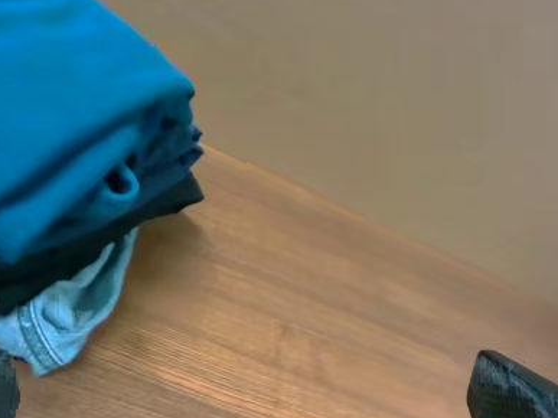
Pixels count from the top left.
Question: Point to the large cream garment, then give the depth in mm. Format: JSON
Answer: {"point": null, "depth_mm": null}

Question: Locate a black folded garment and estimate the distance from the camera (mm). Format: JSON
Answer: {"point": [74, 242], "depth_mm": 262}

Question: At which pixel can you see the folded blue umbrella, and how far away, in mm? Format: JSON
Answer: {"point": null, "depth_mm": null}

